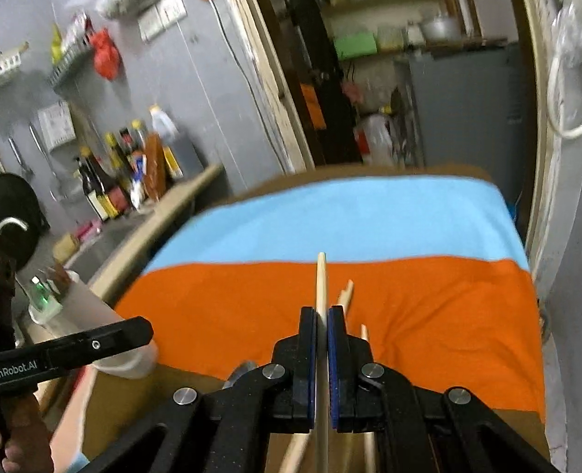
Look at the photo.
Range to point 437,217? A rough figure will do. Answer in a sentence.
From the lens, point 437,217 is about 302 millimeters away.

what is distance of point 253,120 to the camera
A rough figure will do. Answer in a sentence.
From the lens, point 253,120 is about 720 millimeters away.

From the camera, how far is point 263,65? A rough figure will do. Answer in a sentence.
In camera coordinates, point 263,65 has a depth of 621 millimeters.

